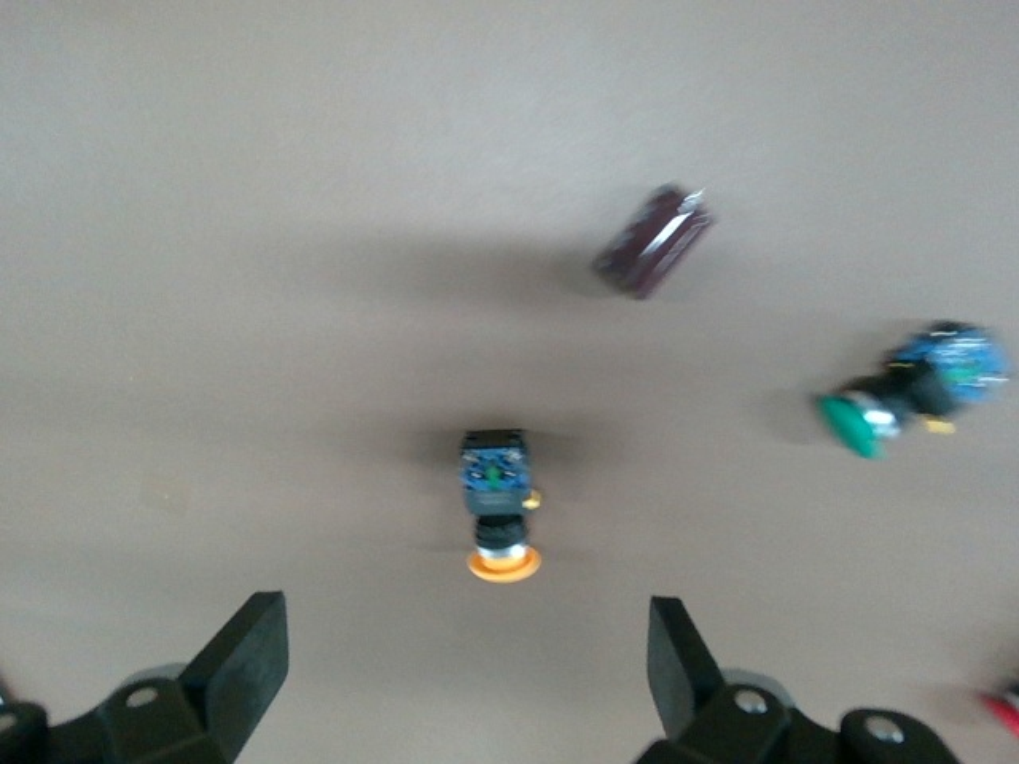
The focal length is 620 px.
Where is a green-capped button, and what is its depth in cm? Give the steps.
Location: (908, 389)
Opposite edges: (890, 351), (941, 430)
Size in the image = √((941 − 890)² + (430 − 351)²) = 94 px
Actual size ≈ 4.6 cm
Distance = focal length × actual size ÷ size in the image = 620 × 4.6 ÷ 94 = 30.3 cm
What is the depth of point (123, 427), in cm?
35.9
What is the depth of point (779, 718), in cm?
10.0
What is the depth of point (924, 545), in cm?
35.3
